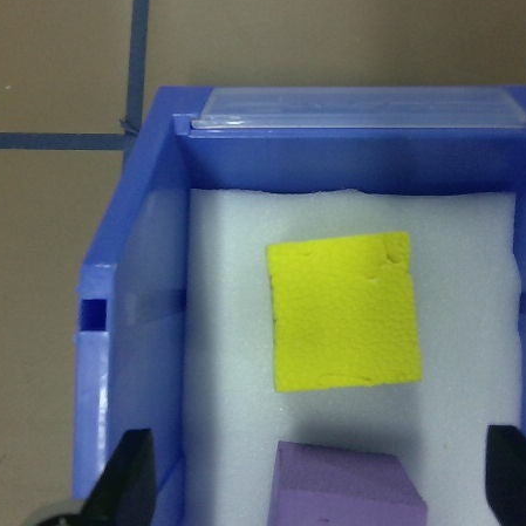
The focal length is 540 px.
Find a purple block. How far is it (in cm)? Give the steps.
Pixel: (323, 485)
Edge pixels: (273, 483), (411, 483)
Apparent size = 411 - 273 = 138 px
True size ≈ 6.1 cm
Distance from the camera = focal length * true size / apparent size = 540 * 6.1 / 138 = 23.9 cm
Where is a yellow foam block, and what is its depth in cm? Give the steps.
Pixel: (345, 312)
Edge pixels: (336, 238), (349, 385)
Apparent size = sqrt((349 - 336)^2 + (385 - 238)^2) = 148 px
True size ≈ 5.7 cm
Distance from the camera = focal length * true size / apparent size = 540 * 5.7 / 148 = 20.8 cm
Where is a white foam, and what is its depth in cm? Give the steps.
Pixel: (430, 421)
Edge pixels: (185, 358), (519, 358)
Apparent size = 519 - 185 = 334 px
True size ≈ 16.6 cm
Distance from the camera = focal length * true size / apparent size = 540 * 16.6 / 334 = 26.8 cm
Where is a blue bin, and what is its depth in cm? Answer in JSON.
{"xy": [519, 139], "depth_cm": 24.5}
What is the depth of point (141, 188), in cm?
20.6
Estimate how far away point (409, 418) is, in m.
0.266
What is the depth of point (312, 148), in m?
0.252
